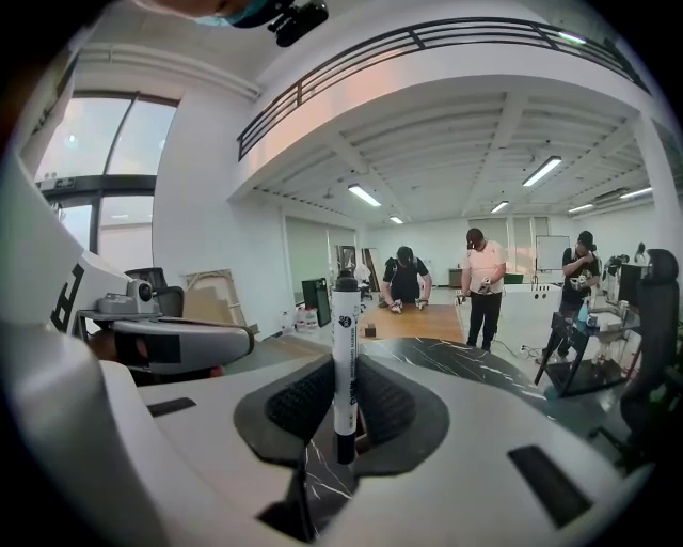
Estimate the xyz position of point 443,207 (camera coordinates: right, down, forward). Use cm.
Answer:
(311.9, -209.2, 443.2)

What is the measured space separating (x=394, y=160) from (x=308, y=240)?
105.13 inches

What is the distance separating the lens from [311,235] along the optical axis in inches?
159.98

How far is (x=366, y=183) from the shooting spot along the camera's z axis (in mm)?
2922

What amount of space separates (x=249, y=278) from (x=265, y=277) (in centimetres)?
33.7

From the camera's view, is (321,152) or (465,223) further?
(465,223)

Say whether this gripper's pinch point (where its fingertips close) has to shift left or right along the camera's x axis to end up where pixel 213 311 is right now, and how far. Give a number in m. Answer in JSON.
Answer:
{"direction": "left", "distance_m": 1.957}

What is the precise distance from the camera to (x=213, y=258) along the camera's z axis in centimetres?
213.4

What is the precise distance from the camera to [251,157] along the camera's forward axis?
1748 mm

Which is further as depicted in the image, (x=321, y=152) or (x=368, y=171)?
(x=368, y=171)

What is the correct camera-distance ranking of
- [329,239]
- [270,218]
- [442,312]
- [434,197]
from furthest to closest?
[329,239], [434,197], [270,218], [442,312]

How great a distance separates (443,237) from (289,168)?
5.299 m

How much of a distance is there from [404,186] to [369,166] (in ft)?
3.896

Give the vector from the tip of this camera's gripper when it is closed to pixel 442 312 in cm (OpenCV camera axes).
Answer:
(114.8, 39.9, 158.7)

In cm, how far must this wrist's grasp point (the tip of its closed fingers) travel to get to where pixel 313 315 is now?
334.0

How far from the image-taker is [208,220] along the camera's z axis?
6.664 ft

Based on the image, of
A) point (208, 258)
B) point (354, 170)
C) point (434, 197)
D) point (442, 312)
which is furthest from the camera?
point (434, 197)

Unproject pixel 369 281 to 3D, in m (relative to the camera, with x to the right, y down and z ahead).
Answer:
(0.917, 0.282, 5.853)

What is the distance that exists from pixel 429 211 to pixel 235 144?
5.465m

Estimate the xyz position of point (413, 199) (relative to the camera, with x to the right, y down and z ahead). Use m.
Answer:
(1.786, -1.940, 3.788)

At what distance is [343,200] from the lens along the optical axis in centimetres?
373.6

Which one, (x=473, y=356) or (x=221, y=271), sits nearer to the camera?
(x=473, y=356)

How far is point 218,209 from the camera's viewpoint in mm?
2145

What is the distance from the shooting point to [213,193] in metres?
2.047

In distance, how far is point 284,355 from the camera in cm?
210.2

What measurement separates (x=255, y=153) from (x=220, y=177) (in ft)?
3.313

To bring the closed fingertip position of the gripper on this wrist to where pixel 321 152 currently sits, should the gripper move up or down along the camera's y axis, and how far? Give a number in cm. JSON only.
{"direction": "up", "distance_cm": 169.8}
